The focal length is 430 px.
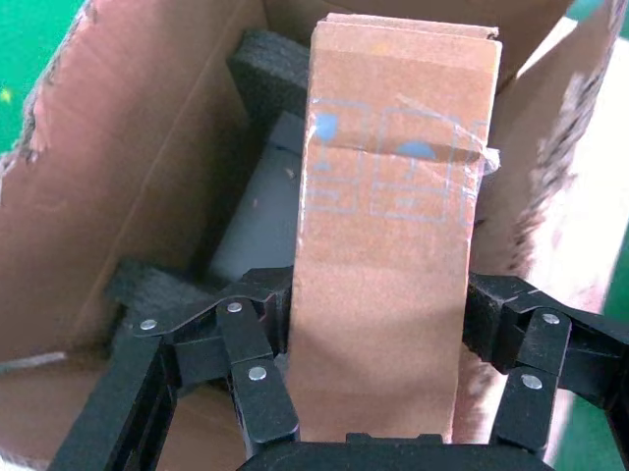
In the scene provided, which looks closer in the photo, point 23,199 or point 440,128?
point 440,128

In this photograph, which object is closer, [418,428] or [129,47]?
[418,428]

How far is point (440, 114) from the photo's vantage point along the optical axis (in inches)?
4.66

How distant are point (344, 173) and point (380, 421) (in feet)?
0.24

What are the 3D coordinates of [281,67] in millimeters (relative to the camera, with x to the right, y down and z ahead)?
(-31, -163, 418)

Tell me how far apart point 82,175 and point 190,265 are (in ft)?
0.67

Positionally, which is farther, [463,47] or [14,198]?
[14,198]

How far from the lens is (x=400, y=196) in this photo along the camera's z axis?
4.76 inches

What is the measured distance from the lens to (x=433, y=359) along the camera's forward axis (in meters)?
0.12

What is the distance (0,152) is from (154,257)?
225 millimetres

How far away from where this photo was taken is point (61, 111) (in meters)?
0.28

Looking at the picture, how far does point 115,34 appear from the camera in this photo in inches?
11.52

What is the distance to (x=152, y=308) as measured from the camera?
38.7cm

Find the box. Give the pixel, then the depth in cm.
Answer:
(386,244), 12.2 cm

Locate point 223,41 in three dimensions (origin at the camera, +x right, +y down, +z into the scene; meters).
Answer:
(-0.084, -0.181, 0.408)

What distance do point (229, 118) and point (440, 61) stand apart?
1.281 feet

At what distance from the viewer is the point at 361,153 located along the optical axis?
0.396ft

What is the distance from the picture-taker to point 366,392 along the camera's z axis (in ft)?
0.41
